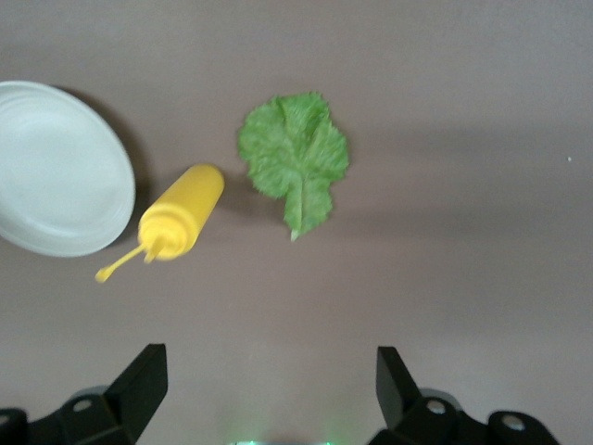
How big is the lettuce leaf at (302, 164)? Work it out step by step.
True size ≈ 13.9 cm
Edge pixels: (266, 104), (330, 210)
Apparent size = sqrt((330 - 266)^2 + (210 - 104)^2) = 124 px
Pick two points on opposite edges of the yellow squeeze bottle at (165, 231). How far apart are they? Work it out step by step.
True size ≈ 4.5 cm
Edge pixels: (144, 214), (189, 250)
Apparent size = sqrt((189 - 144)^2 + (250 - 214)^2) = 58 px
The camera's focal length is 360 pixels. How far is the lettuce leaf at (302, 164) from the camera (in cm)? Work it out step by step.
Depth = focal length * true size / apparent size = 360 * 13.9 / 124 = 40.4 cm
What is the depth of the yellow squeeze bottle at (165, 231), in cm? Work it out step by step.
Depth = focal length * true size / apparent size = 360 * 4.5 / 58 = 27.9 cm
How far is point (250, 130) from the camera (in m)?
0.39
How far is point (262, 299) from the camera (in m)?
0.49
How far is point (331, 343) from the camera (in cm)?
51.9
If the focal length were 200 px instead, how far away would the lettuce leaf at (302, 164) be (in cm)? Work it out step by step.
Depth = focal length * true size / apparent size = 200 * 13.9 / 124 = 22.4 cm
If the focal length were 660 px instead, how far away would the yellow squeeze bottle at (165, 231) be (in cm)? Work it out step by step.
Depth = focal length * true size / apparent size = 660 * 4.5 / 58 = 51.2 cm
